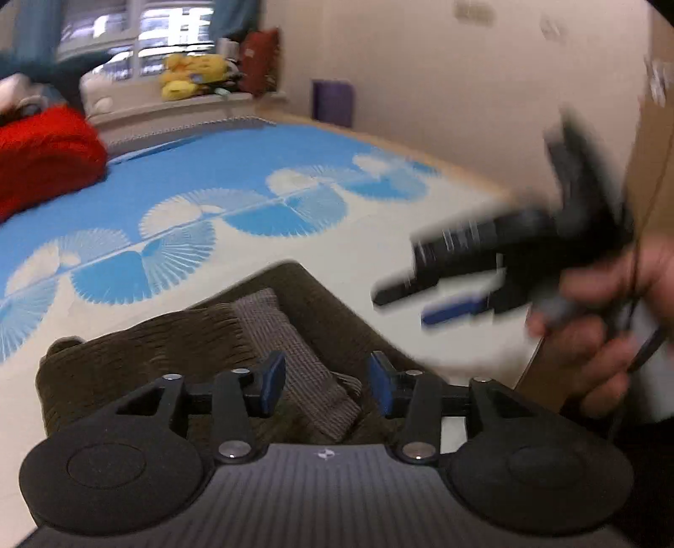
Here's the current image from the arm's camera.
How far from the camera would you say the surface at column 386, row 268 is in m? 0.456m
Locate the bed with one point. column 379, row 253
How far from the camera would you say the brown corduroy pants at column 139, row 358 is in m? 0.231m
